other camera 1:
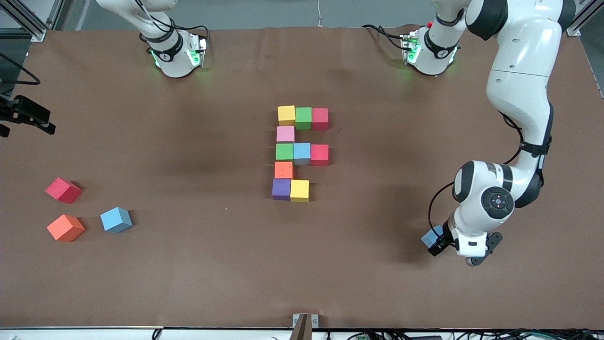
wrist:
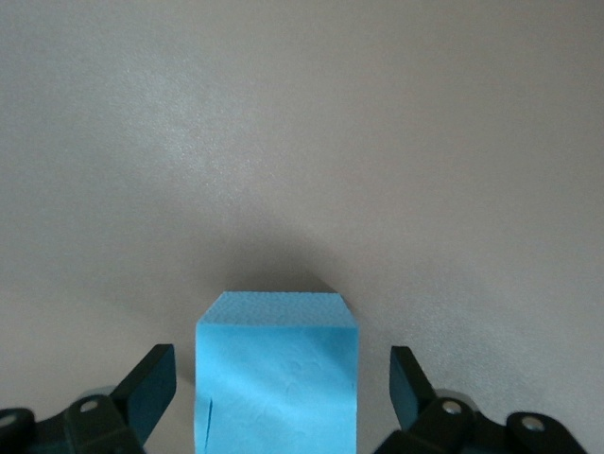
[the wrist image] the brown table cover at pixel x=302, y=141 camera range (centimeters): 19
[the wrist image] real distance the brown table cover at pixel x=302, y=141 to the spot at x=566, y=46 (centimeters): 15
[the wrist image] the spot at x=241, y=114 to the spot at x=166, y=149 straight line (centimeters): 4
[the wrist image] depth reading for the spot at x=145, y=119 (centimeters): 18
